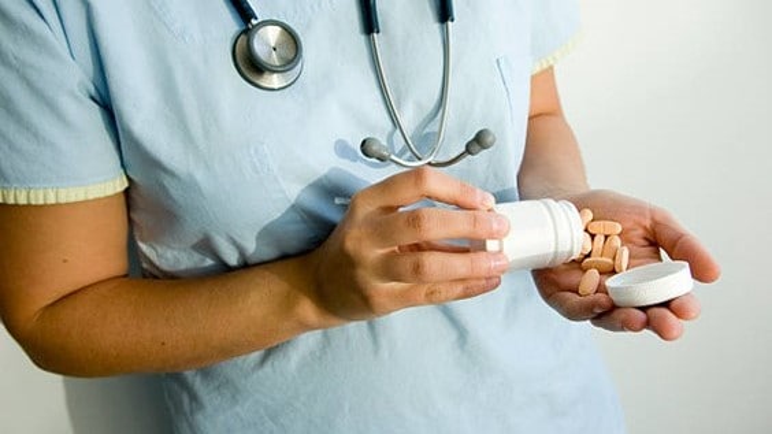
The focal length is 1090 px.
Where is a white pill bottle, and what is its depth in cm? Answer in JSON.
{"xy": [538, 233], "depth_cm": 69.8}
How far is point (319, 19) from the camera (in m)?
0.685
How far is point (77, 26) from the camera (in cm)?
65.0
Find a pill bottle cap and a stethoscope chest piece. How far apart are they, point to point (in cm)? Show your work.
Pill bottle cap: pixel (650, 284), depth ≈ 66.5 cm
Stethoscope chest piece: pixel (268, 55), depth ≈ 66.1 cm
Difference across the image ≈ 27.1 cm
Depth difference = 66.5 − 66.1 = 0.4 cm
Straight-line distance = √(difference across the image² + depth difference²) = √(27.1² + 0.4²) = 27.1 cm
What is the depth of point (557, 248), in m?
0.705
